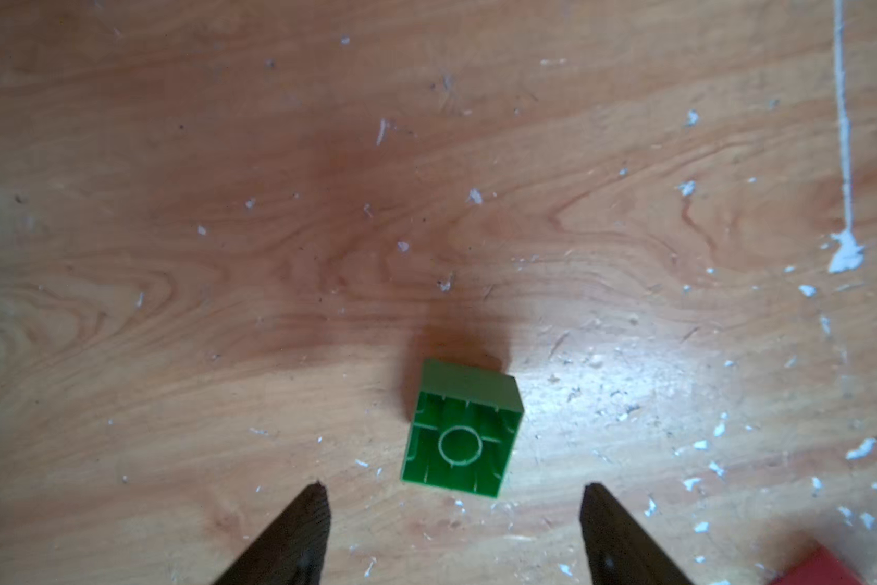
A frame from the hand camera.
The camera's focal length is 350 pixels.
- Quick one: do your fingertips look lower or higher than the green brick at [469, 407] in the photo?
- In the photo, the fingertips appear lower than the green brick at [469, 407].
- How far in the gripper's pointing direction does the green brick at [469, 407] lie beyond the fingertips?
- 0.8 in in the pointing direction.
